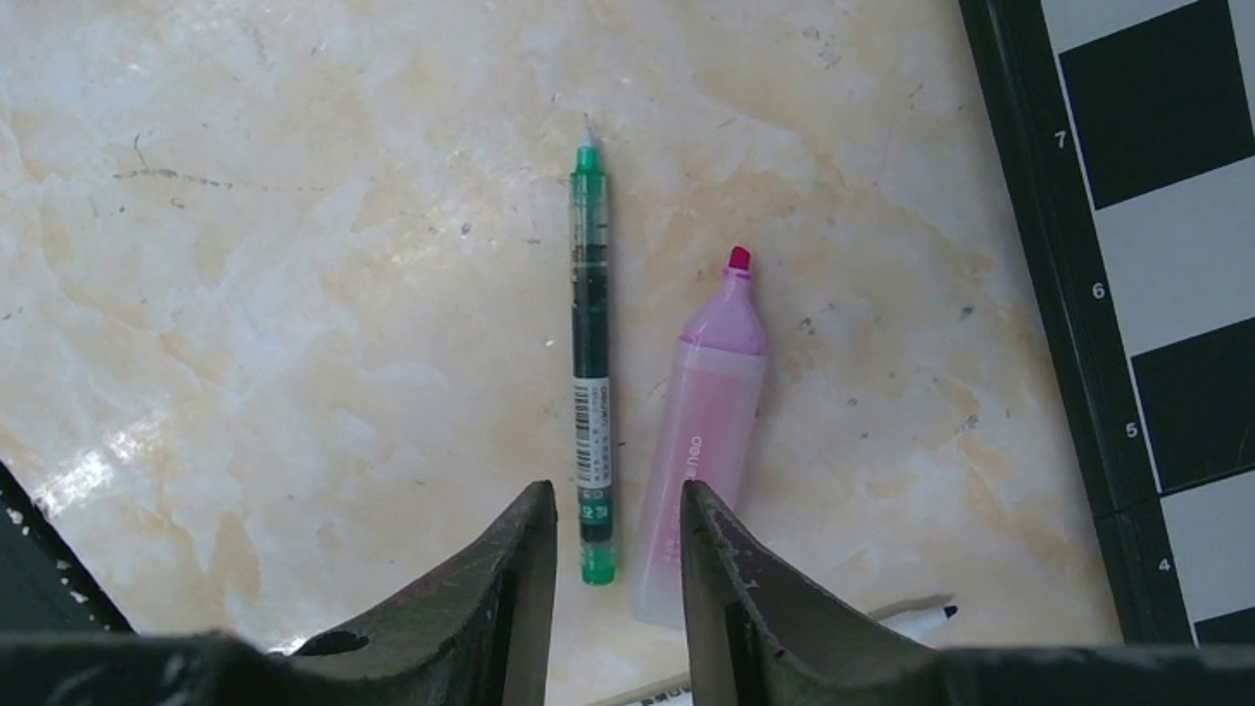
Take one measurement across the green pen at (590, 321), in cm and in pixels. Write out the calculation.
Physical size ≈ 12.2 cm
Edge pixels: (586, 126), (596, 584)
Size in pixels = √((596 − 586)² + (584 − 126)²) = 458 px
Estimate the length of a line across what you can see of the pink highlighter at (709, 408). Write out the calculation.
Physical size ≈ 10.6 cm
Edge pixels: (664, 626), (743, 249)
Size in pixels = √((743 − 664)² + (626 − 249)²) = 385 px
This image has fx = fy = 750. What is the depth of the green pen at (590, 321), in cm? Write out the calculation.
Distance from the camera = focal length × physical size / size in pixels = 750 × 12.2 / 458 = 20.0 cm
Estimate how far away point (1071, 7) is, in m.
0.158
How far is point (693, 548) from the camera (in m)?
0.119
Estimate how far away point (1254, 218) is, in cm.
16.5
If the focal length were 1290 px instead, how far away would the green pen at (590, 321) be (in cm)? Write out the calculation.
Distance from the camera = focal length × physical size / size in pixels = 1290 × 12.2 / 458 = 34.4 cm
